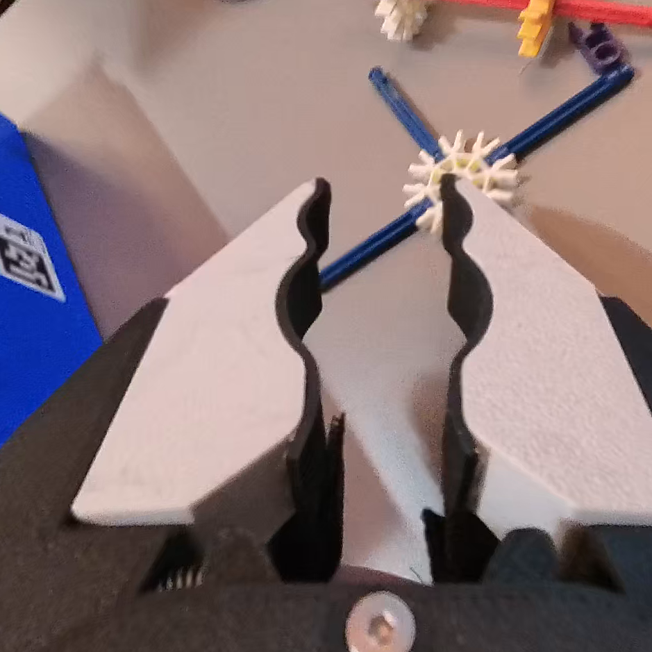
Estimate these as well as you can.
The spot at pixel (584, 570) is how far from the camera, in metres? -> approximately 0.065 metres
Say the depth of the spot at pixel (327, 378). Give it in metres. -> approximately 0.186 metres
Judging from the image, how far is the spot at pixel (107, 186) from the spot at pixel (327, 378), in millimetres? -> approximately 153 millimetres
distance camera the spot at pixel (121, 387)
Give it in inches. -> approximately 3.3 inches
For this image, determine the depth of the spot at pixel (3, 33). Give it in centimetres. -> approximately 35.6 centimetres
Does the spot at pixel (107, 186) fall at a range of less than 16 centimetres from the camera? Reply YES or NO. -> NO
